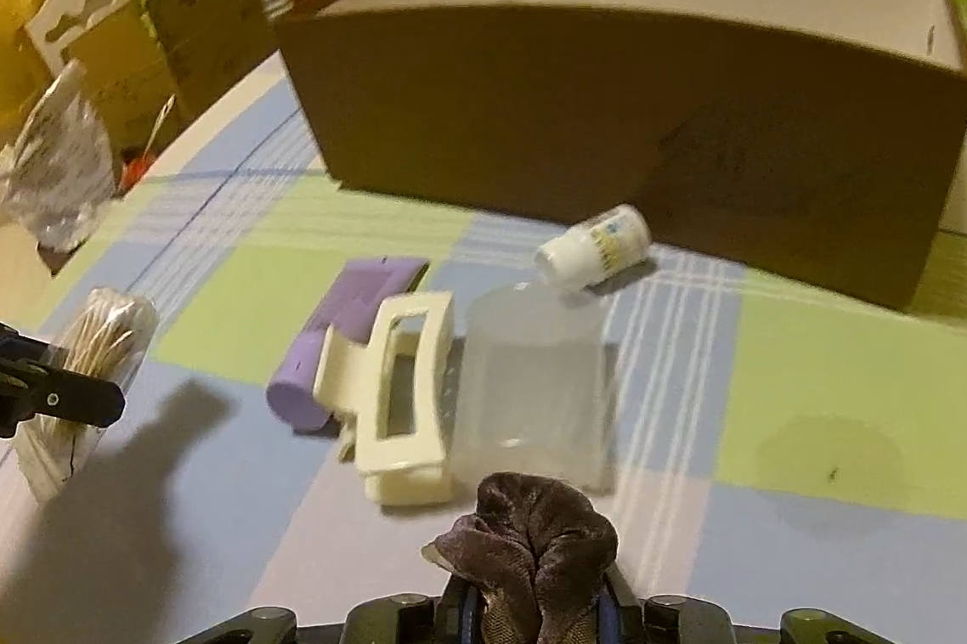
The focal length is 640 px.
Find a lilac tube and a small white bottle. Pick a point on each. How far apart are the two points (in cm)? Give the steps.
Lilac tube: at (342, 335), depth ≈ 23.2 cm
Small white bottle: at (597, 250), depth ≈ 26.2 cm
Difference across the image ≈ 10.7 cm
Depth difference = 26.2 - 23.2 = 3.0 cm
Straight-line distance = sqrt(difference across the image^2 + depth difference^2) = sqrt(10.7^2 + 3.0^2) = 11.1 cm
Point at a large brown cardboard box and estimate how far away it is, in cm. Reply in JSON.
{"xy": [623, 122], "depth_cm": 24.1}
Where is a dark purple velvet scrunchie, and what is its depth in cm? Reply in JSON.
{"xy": [534, 556], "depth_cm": 12.5}
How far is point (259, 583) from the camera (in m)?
0.211
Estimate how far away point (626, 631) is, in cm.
9.5
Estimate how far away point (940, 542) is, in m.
0.183
